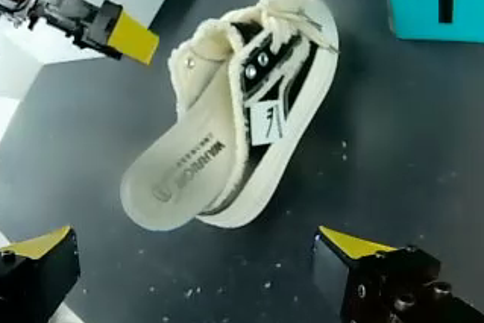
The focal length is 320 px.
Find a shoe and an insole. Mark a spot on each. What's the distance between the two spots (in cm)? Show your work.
Shoe: at (251, 76), depth ≈ 24.5 cm
Insole: at (184, 170), depth ≈ 25.7 cm
Gap in the image plane ≈ 9.0 cm
Depth gap = 25.7 - 24.5 = 1.2 cm
Straight-line distance = √(gap in the image plane² + depth gap²) = √(9.0² + 1.2²) = 9.1 cm
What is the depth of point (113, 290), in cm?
31.1
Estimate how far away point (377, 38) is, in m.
0.29
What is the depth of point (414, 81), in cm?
24.3
